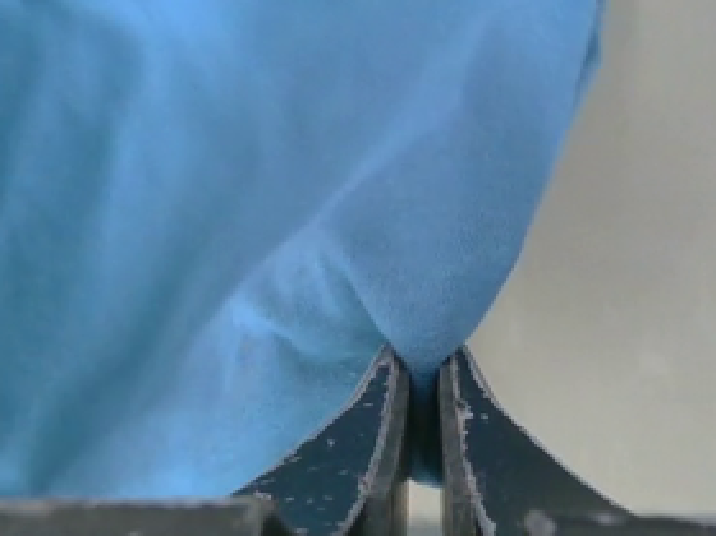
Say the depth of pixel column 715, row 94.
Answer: 0.230 meters
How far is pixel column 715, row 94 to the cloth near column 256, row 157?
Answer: 0.150 meters
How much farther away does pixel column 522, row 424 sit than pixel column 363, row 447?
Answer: 0.177 meters
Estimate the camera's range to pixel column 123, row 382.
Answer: 0.263 meters
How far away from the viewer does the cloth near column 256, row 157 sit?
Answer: 0.246 meters
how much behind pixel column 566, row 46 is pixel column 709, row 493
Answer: 0.045 meters
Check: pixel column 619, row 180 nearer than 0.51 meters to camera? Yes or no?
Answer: yes
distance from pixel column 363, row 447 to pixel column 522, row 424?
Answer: 0.190 meters
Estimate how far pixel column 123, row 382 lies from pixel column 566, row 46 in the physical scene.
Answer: 0.180 meters
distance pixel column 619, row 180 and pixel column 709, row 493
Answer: 0.116 meters
